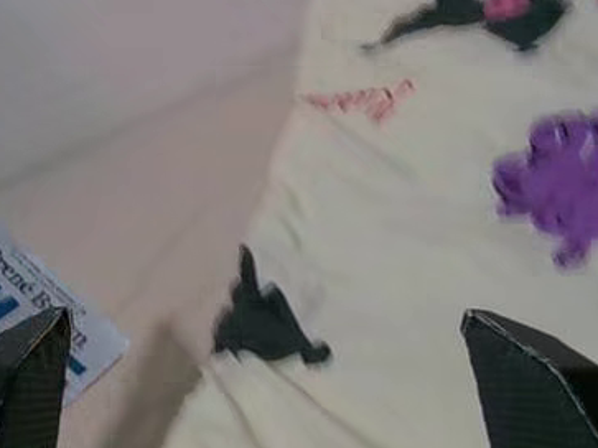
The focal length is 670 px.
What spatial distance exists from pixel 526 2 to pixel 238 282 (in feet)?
1.245

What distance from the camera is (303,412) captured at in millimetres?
409

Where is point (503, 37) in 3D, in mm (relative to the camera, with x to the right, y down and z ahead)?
(184, -170, 636)

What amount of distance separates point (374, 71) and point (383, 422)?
44.6cm

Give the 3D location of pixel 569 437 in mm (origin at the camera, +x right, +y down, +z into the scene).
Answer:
(33, 26, 85)

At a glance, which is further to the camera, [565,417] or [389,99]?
[389,99]

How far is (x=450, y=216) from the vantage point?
0.485 metres

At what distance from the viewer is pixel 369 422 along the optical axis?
1.240 ft

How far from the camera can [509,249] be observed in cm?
43.1

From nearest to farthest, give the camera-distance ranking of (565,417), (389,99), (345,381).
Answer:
(565,417)
(345,381)
(389,99)

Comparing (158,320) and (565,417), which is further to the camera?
(158,320)

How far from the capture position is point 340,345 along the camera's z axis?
44.0 centimetres

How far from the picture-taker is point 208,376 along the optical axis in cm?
47.8

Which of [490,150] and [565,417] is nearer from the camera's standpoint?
[565,417]

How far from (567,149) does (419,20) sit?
336 mm

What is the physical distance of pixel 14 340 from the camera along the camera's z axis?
0.294 ft

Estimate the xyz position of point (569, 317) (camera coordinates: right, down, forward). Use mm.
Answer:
(142, 50, 372)

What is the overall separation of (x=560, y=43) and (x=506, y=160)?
0.150m

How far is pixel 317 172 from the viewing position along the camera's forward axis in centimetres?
63.0

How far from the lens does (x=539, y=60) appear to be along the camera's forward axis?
58.0 cm

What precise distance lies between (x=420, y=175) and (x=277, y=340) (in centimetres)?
17.7

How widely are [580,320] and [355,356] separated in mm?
130

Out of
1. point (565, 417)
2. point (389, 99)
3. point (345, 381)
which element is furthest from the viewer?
point (389, 99)
